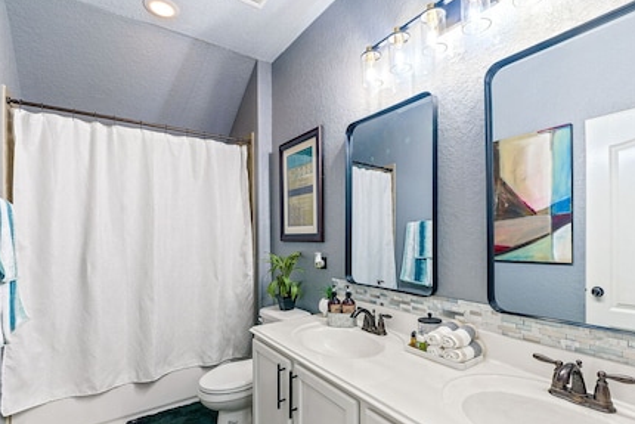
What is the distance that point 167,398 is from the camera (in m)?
2.25

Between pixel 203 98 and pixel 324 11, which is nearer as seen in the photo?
pixel 324 11

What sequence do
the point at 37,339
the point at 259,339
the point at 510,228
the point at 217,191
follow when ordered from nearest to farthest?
the point at 510,228 < the point at 259,339 < the point at 37,339 < the point at 217,191

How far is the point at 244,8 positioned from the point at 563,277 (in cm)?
213

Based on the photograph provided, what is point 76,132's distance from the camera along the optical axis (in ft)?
7.03

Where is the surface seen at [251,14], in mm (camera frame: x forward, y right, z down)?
(2151, -379, -1177)

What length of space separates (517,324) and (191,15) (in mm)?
2372

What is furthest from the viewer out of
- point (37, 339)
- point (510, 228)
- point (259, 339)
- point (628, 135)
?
point (37, 339)

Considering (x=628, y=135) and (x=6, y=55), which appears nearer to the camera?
(x=628, y=135)

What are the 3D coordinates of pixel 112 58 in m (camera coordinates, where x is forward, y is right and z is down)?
(2.46, -1.37, -1.02)

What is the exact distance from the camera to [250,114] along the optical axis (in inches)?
109

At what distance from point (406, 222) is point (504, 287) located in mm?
500

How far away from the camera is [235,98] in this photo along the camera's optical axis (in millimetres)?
2895

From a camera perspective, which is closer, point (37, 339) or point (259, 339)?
point (259, 339)

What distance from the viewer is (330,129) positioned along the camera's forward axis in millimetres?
2002

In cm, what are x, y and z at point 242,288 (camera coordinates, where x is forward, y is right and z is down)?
(255, -55, 60)

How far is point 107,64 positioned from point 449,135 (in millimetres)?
2371

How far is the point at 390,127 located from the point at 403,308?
84cm

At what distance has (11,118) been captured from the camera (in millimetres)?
1993

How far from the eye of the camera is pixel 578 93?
979 millimetres

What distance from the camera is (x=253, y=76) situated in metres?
2.71

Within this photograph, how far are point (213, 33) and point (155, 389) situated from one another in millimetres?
2372

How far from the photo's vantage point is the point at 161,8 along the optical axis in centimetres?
212
